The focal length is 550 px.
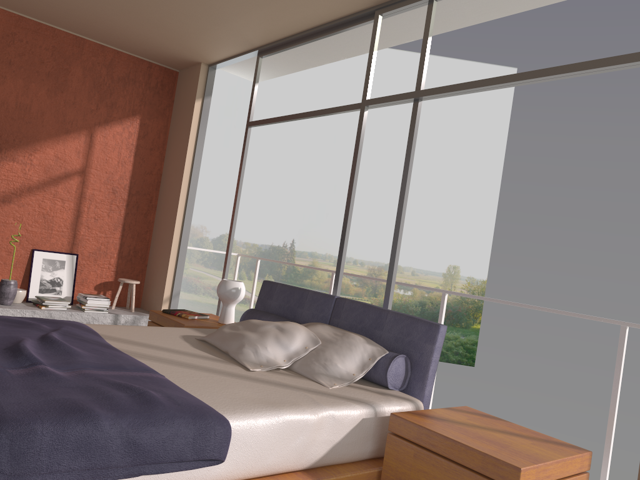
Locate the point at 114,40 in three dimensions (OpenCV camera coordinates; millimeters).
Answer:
(-2212, -2145, 5971)

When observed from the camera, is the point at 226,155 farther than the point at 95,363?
Yes

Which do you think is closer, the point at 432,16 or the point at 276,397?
the point at 276,397

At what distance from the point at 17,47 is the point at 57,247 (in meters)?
2.07

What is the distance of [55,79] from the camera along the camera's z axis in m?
5.83

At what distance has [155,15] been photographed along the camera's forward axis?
5.09m

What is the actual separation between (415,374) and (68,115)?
4.85m

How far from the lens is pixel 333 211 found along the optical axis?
23182mm

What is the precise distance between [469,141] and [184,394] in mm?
22711

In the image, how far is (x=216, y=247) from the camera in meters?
23.1

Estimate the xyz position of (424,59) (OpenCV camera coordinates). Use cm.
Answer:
(73, -126, 385)

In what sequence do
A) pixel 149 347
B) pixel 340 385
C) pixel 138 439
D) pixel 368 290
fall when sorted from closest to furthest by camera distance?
1. pixel 138 439
2. pixel 340 385
3. pixel 149 347
4. pixel 368 290

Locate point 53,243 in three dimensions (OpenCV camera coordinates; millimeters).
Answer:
(-2854, 37, 5935)

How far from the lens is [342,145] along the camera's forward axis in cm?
2326

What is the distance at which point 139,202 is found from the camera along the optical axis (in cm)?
650

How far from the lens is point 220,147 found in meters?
23.2

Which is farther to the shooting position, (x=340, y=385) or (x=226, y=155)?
(x=226, y=155)

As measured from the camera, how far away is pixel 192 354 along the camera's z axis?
2992mm

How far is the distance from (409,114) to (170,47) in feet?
60.7

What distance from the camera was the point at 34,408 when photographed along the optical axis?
5.57 ft

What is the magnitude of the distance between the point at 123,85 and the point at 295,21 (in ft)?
8.33

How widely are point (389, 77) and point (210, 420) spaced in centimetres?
2292

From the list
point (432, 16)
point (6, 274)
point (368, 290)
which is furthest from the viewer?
point (368, 290)
